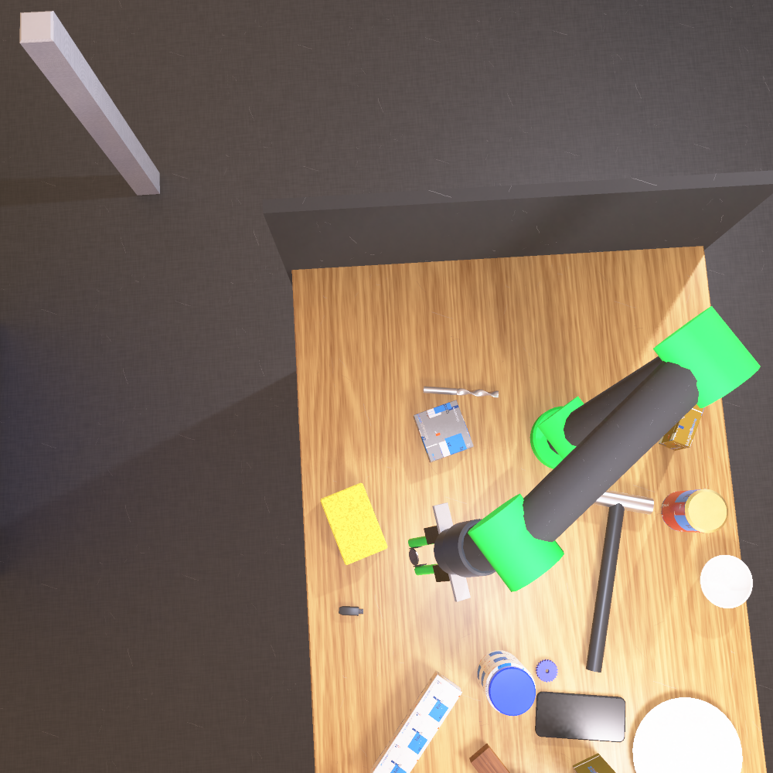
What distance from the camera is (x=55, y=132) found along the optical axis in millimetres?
2493

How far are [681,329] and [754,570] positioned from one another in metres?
1.62

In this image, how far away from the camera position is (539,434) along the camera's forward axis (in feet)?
4.61

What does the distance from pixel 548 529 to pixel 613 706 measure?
21.03 inches

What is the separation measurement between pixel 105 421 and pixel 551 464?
142.2cm

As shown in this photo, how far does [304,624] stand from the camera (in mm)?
2290

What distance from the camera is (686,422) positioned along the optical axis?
1372mm

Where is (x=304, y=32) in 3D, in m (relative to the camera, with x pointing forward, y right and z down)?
(2.542, -0.243, -1.046)

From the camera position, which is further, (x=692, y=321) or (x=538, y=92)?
(x=538, y=92)

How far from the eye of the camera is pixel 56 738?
2.25 meters

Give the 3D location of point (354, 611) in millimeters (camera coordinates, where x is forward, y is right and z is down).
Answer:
(1389, -52, 362)

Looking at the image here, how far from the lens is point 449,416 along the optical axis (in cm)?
141.7

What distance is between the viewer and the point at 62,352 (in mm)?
2398

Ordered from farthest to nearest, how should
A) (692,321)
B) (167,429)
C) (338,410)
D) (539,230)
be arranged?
(167,429) > (338,410) > (539,230) > (692,321)

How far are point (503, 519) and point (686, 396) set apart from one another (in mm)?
247

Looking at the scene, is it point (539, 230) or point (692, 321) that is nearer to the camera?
point (692, 321)

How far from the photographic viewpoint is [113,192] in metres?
2.47
